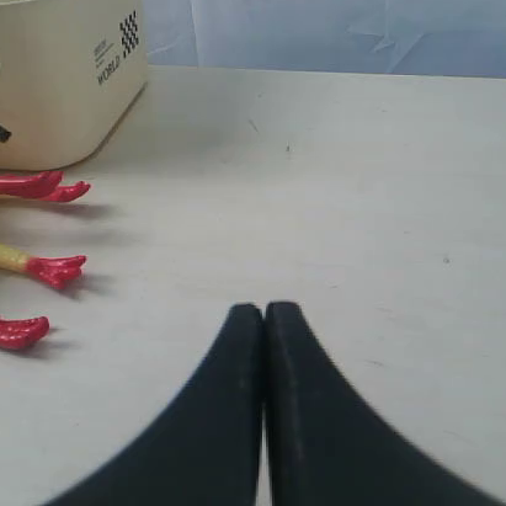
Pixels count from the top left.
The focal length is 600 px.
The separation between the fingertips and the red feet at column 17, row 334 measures 26.4 cm.
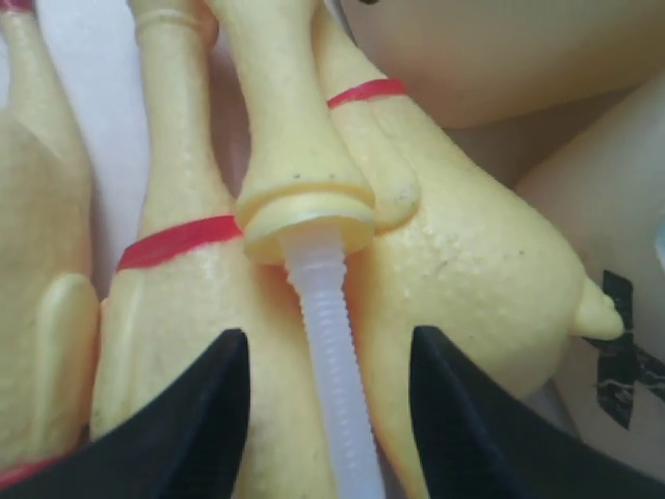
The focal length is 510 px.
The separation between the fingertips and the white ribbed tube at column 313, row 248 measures 3.2 cm.
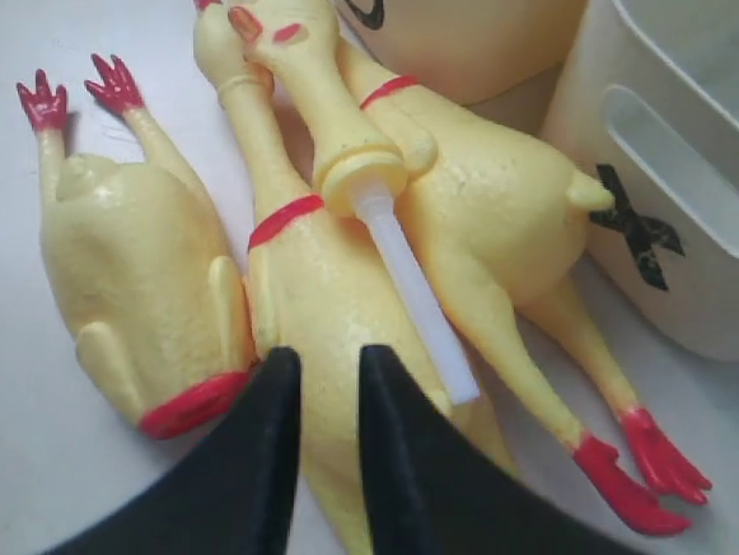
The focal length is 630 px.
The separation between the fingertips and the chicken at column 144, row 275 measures 16.6 cm.
